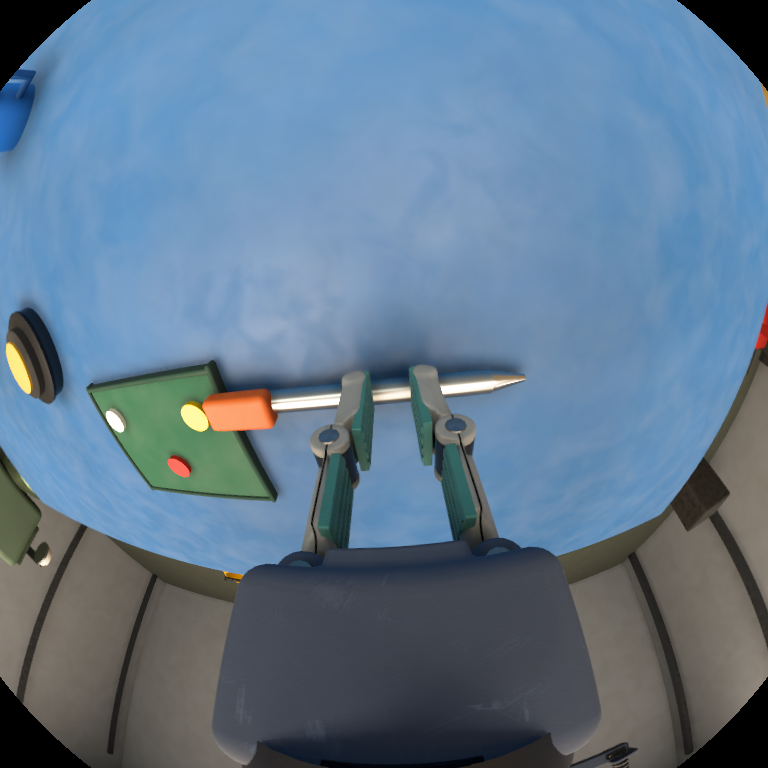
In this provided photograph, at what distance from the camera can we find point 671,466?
234 mm

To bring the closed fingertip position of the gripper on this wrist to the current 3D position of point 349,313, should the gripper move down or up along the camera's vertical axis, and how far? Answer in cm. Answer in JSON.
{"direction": "up", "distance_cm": 4.6}

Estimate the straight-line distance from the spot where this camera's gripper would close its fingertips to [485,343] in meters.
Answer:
0.06

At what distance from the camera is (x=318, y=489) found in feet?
0.27

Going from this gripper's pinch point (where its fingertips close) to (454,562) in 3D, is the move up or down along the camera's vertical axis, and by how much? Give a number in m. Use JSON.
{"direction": "down", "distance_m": 0.026}

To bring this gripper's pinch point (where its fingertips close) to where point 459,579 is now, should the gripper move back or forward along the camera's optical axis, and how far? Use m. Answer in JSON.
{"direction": "back", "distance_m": 0.091}

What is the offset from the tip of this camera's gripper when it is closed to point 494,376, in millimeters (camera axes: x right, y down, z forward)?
(56, -14, 14)

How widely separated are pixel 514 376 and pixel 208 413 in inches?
6.98

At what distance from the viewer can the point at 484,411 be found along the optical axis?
0.576 ft

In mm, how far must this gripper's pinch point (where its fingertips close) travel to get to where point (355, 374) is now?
23

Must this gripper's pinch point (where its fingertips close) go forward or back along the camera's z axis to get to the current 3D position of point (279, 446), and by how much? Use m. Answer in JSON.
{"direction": "forward", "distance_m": 0.055}

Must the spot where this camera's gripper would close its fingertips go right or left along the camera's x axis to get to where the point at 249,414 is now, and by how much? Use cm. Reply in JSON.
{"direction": "left", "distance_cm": 7.8}

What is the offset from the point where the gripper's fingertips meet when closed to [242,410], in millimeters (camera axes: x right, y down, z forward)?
(-82, 4, 12)

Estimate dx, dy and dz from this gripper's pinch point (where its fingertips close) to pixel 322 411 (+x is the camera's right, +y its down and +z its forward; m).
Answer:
(-0.041, 0.006, 0.039)

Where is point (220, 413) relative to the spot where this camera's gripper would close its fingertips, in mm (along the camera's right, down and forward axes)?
(-98, 7, 13)

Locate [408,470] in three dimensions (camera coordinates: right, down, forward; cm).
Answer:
(1.8, 6.2, 20.4)

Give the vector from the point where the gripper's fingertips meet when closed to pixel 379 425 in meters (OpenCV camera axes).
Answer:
(-0.007, 0.016, 0.045)

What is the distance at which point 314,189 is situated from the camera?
10.9cm
